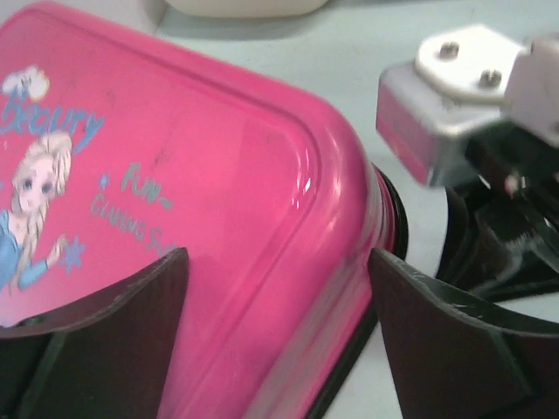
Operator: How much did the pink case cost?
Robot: Can't tell from the photo
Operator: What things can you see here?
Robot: A pink case with a cartoon girl on it, black gripper fingers, a grey and black mechanical part, a pale surface, and part of a whitish object
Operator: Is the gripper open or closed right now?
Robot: Open
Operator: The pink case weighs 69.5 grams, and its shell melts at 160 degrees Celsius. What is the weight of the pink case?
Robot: The pink case weighs 69.5 grams.
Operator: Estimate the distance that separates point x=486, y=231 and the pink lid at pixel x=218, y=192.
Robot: Approx. 11.0 cm.
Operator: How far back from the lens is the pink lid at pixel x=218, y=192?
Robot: Approx. 14.7 cm.
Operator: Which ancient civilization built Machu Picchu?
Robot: Machu Picchu was built by the Inca civilization in the 15th century.
